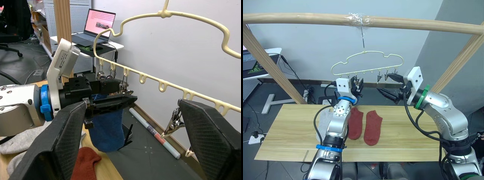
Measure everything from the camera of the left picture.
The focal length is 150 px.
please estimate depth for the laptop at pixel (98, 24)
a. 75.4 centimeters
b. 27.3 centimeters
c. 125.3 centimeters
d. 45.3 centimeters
c
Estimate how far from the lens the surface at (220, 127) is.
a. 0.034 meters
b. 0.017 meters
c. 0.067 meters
c
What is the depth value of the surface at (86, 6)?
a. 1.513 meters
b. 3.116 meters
a
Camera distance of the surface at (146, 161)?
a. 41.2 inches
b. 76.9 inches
a
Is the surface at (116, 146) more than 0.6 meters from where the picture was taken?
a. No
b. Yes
a
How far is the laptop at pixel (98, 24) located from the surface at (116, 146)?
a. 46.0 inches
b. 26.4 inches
a
